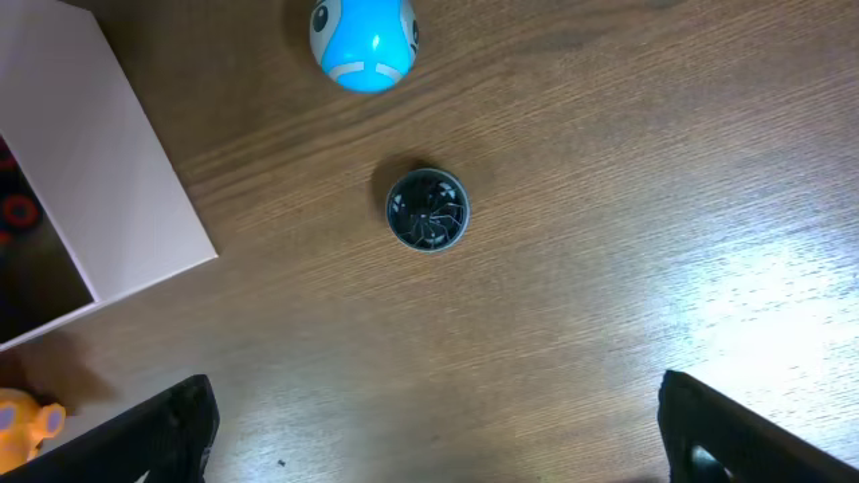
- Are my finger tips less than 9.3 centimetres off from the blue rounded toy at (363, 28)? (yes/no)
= no
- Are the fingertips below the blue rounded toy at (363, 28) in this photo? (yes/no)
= yes
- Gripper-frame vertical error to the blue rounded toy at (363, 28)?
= up by 7.7 centimetres
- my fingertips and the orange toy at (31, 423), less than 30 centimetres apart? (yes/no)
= no
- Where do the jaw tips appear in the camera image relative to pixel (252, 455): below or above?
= above
